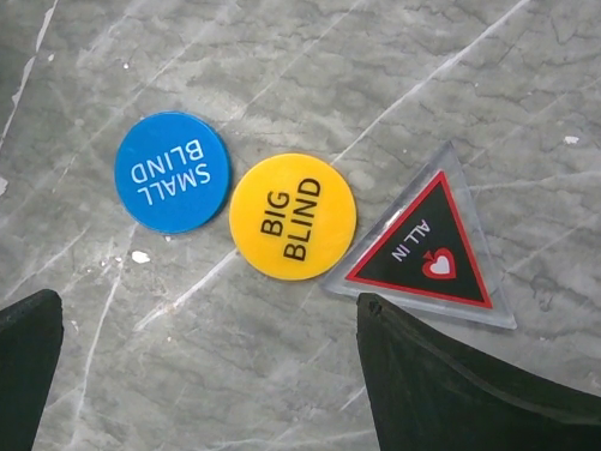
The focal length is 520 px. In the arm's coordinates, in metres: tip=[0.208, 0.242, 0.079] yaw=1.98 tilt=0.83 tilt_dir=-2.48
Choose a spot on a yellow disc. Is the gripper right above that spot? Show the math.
Yellow disc: pixel (293, 200)
Where the gripper would land: (255, 272)
Error right in the image ≈ 0.015 m
Error up in the image ≈ 0.029 m
Image right, in the arm's axes = (cos(yaw), sin(yaw)) = (cos(1.98), sin(1.98)) = (-0.398, 0.917)
Image up, in the arm's axes = (-sin(yaw), cos(yaw)) = (-0.917, -0.398)
Move = error right * image right + error up * image up = 0.015 * (-0.398, 0.917) + 0.029 * (-0.917, -0.398) = (-0.033, 0.002) m
Target = tip + move = (0.208, 0.242) + (-0.033, 0.002) = (0.175, 0.244) m
Length of the move = sqrt((-0.033)^2 + 0.002^2) = 0.033 m
Lined up (within 0.02 m)? 0.033 >= 0.02, so no
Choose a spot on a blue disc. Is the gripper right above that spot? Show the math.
Blue disc: pixel (173, 164)
Where the gripper would land: (255, 272)
Error right in the image ≈ -0.034 m
Error up in the image ≈ 0.044 m
Image right, in the arm's axes = (cos(yaw), sin(yaw)) = (cos(1.98), sin(1.98)) = (-0.398, 0.917)
Image up, in the arm's axes = (-sin(yaw), cos(yaw)) = (-0.917, -0.398)
Move = error right * image right + error up * image up = -0.034 * (-0.398, 0.917) + 0.044 * (-0.917, -0.398) = (-0.027, -0.049) m
Target = tip + move = (0.208, 0.242) + (-0.027, -0.049) = (0.181, 0.193) m
Length of the move = sqrt((-0.027)^2 + (-0.049)^2) = 0.056 m
Lined up (within 0.02 m)? 0.056 >= 0.02, so no
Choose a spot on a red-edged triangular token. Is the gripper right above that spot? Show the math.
Red-edged triangular token: pixel (420, 263)
Where the gripper would land: (255, 272)
Error right in the image ≈ 0.063 m
Error up in the image ≈ 0.007 m
Image right, in the arm's axes = (cos(yaw), sin(yaw)) = (cos(1.98), sin(1.98)) = (-0.398, 0.917)
Image up, in the arm's axes = (-sin(yaw), cos(yaw)) = (-0.917, -0.398)
Move = error right * image right + error up * image up = 0.063 * (-0.398, 0.917) + 0.007 * (-0.917, -0.398) = (-0.031, 0.055) m
Target = tip + move = (0.208, 0.242) + (-0.031, 0.055) = (0.177, 0.297) m
Length of the move = sqrt((-0.031)^2 + 0.055^2) = 0.063 m
Lined up (within 0.02 m)? 0.063 >= 0.02, so no
